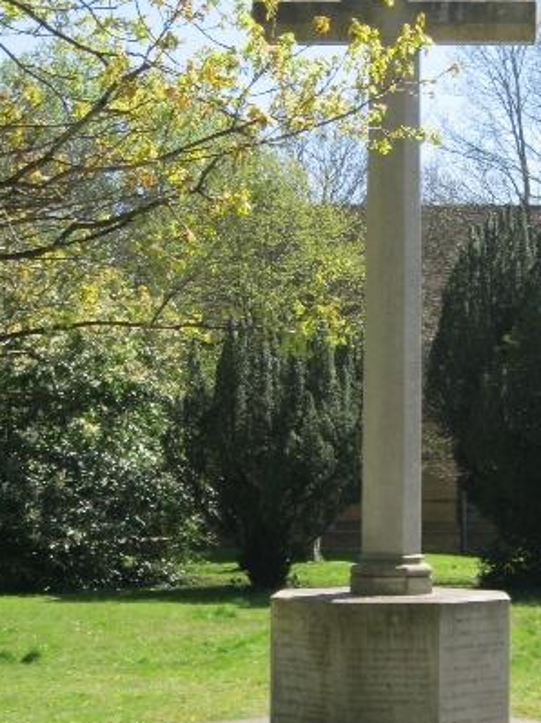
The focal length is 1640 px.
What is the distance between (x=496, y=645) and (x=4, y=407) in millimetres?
14936

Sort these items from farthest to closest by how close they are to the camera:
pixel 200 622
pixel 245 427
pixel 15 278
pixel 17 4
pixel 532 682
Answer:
pixel 245 427 > pixel 200 622 > pixel 532 682 > pixel 15 278 > pixel 17 4

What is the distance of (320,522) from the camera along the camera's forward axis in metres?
22.1

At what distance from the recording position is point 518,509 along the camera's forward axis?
21.6 metres

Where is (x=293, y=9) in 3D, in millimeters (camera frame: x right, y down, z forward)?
(133, -2030, 9524)

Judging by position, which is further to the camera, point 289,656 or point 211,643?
point 211,643

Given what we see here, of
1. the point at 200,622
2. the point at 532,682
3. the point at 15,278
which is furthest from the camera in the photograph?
the point at 200,622

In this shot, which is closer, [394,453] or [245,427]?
[394,453]

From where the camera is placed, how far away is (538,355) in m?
21.3

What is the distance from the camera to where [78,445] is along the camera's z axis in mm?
23469

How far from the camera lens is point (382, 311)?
919 cm

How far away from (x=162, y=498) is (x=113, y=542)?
1007mm

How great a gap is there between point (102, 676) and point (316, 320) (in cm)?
760

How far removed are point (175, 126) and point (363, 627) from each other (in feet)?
10.1

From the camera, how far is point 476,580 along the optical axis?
22553 mm

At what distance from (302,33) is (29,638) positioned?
916cm

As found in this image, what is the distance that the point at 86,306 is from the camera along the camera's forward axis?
7.84 meters

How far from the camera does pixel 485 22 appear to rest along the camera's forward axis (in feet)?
31.1

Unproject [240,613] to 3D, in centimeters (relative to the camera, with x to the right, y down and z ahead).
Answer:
(-35, 290, 1889)

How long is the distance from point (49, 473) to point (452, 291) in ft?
20.5

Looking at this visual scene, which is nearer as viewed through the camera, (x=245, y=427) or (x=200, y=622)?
(x=200, y=622)

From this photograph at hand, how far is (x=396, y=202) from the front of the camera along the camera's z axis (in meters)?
9.31

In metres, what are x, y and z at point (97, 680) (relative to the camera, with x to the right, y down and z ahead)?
(-1.52, 2.80, 14.39)
